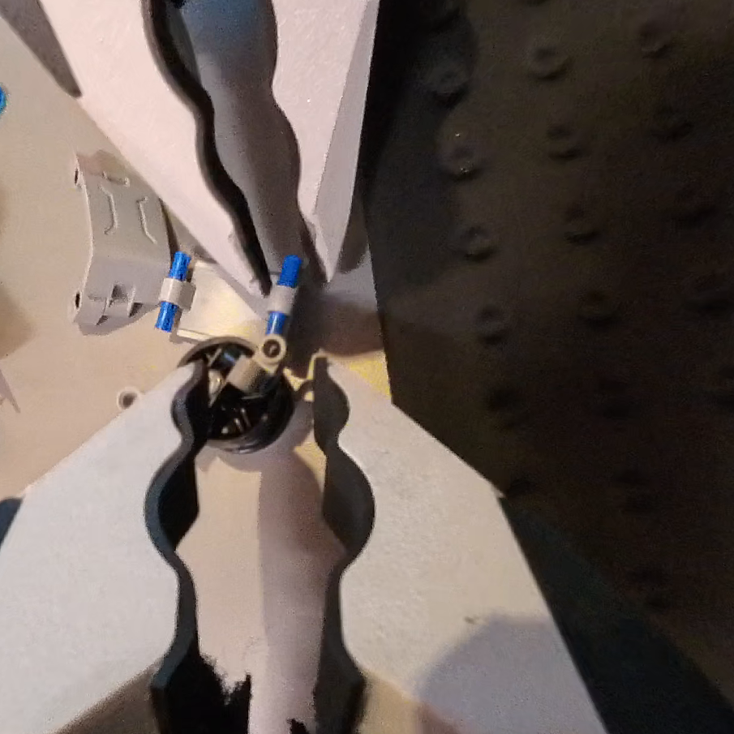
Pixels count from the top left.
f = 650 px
The dark dimpled strip seen at (581, 161) appears at a camera distance of 6.9 inches.
The estimated depth of the point at (16, 433) from the camera is 7.7 inches.
Of the point at (554, 666) and the point at (340, 281), the more distant from the viewpoint is the point at (340, 281).
The distance between the lens and the point at (679, 212) is 6.7 inches.
